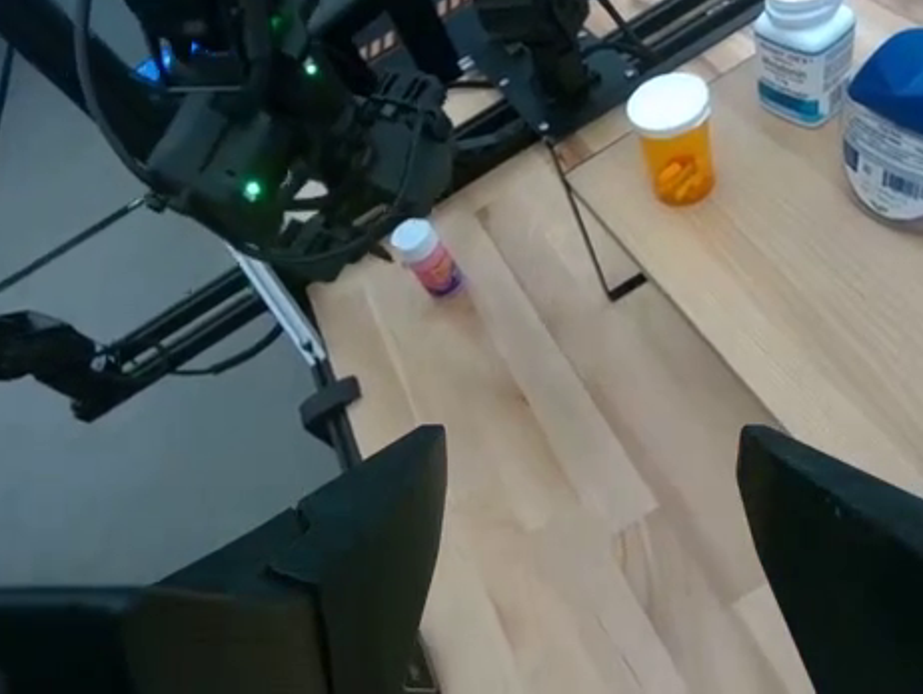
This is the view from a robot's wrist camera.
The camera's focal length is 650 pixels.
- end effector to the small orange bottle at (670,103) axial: 28 cm.
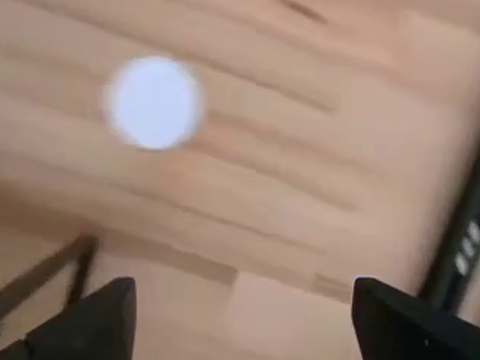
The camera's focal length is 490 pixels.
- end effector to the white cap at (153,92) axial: 15 cm.
